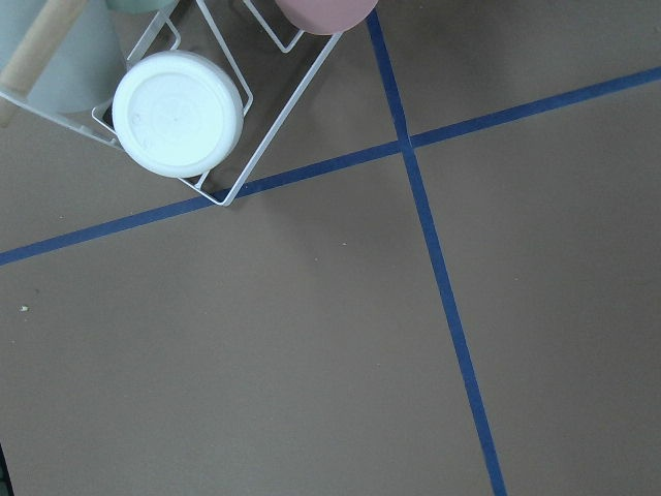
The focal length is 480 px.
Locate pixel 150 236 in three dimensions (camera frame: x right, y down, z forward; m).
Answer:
(-0.150, -0.012, 0.398)

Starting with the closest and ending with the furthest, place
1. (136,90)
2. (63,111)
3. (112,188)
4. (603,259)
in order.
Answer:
(136,90) < (63,111) < (603,259) < (112,188)

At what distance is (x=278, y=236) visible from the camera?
39.1 cm

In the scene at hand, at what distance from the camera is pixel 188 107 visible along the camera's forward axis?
0.231 meters

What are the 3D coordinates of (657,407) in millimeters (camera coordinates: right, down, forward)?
(255, 122, 373)

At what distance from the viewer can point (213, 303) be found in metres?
0.396

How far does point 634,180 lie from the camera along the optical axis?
0.370m

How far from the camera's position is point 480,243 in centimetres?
38.0

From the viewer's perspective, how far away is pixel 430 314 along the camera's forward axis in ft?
1.259

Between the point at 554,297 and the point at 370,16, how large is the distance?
0.265 meters

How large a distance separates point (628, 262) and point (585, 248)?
0.035 meters

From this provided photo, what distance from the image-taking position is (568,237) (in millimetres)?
374

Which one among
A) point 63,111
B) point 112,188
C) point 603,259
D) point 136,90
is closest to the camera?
point 136,90

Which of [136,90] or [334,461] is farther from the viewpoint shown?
[334,461]

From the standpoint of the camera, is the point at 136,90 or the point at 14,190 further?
the point at 14,190

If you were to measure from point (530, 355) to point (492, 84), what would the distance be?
216 millimetres

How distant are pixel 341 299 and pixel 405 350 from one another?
6.6 centimetres

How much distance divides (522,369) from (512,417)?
0.130ft

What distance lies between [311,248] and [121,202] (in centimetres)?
16.3

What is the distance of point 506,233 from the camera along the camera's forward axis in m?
0.378

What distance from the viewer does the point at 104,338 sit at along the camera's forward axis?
404 millimetres

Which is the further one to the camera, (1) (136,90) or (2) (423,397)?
(2) (423,397)

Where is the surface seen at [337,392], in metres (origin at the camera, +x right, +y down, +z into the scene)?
(0.005, 0.115, 0.391)
